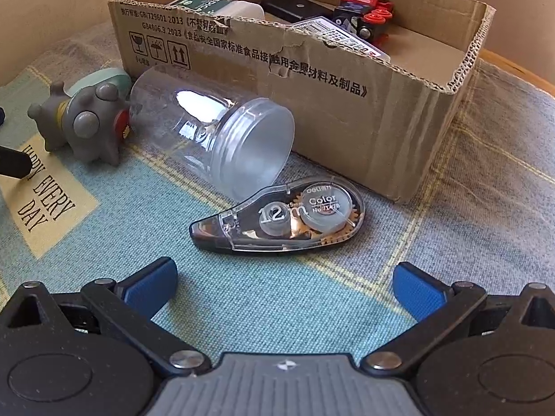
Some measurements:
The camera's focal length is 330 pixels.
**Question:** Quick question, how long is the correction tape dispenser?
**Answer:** It's 88 mm long.

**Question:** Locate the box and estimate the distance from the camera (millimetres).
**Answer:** column 334, row 80, 147 mm

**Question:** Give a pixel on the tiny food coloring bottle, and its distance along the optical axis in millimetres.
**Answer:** I can't find the tiny food coloring bottle in this picture.

